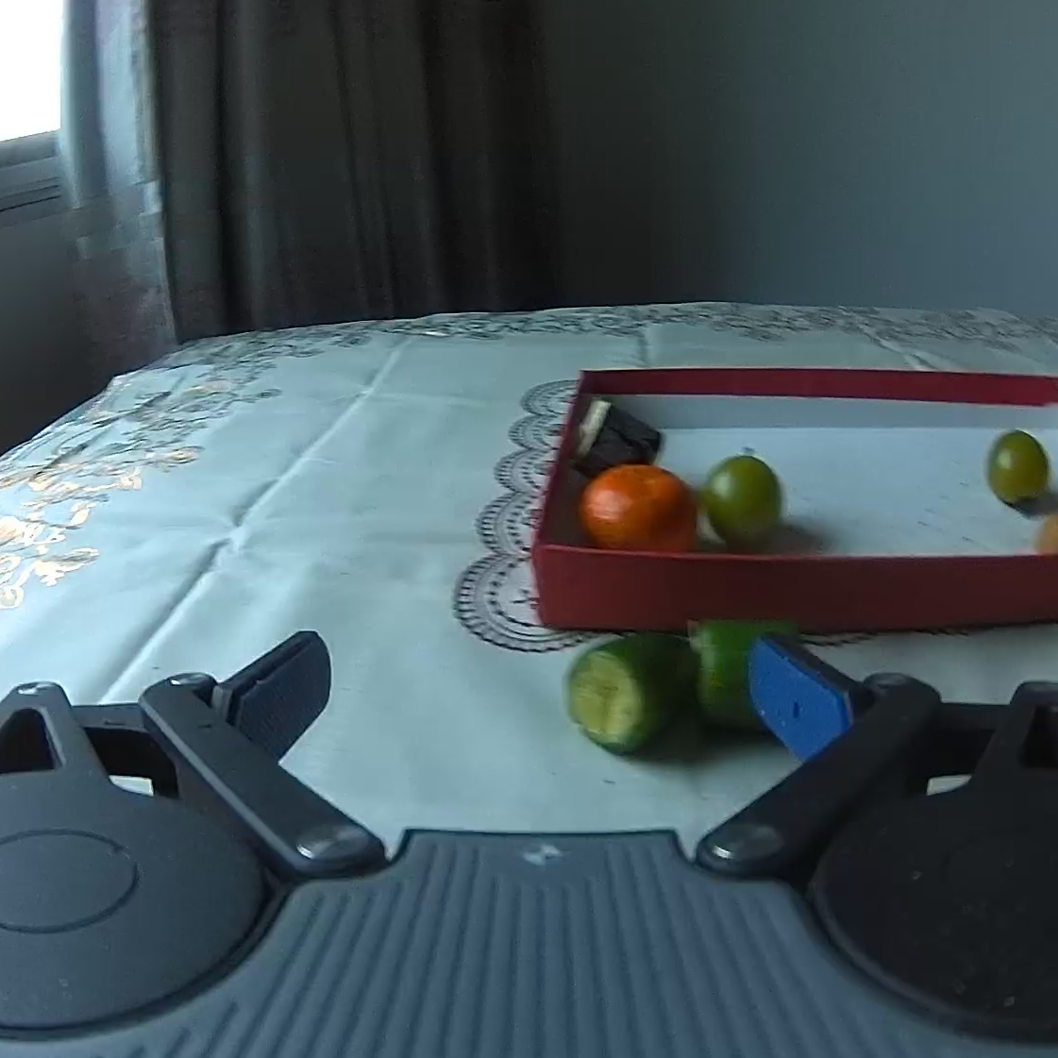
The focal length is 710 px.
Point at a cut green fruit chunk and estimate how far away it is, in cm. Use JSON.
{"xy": [626, 686], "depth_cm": 18.0}
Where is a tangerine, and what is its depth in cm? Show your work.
Position in the image: (642, 507)
Endpoints: (580, 502), (696, 511)
Size in the image = √((696 − 580)² + (511 − 502)²) = 116 px
Actual size ≈ 4.3 cm
Depth = focal length × actual size / size in the image = 710 × 4.3 / 116 = 26.3 cm
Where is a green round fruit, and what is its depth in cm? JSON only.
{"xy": [1019, 461], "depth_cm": 27.5}
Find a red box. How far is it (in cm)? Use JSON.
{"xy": [898, 537], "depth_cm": 27.4}
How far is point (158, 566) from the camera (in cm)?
28.7
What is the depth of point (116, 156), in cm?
64.0
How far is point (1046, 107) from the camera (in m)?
0.851
